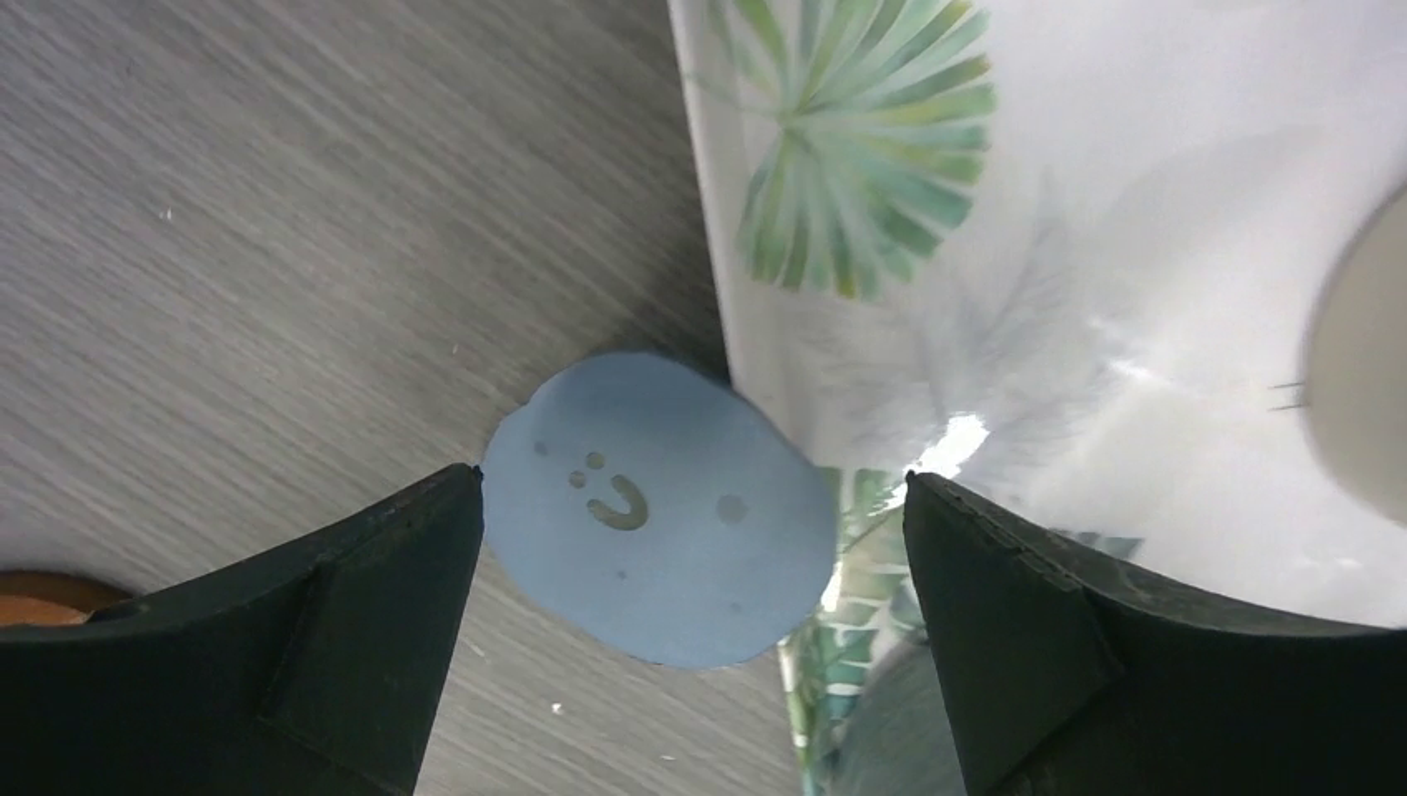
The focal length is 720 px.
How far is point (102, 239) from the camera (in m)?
0.16
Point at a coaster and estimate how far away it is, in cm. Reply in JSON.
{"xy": [661, 509], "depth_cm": 16.0}
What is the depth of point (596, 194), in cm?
16.2
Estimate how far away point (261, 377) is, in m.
0.17
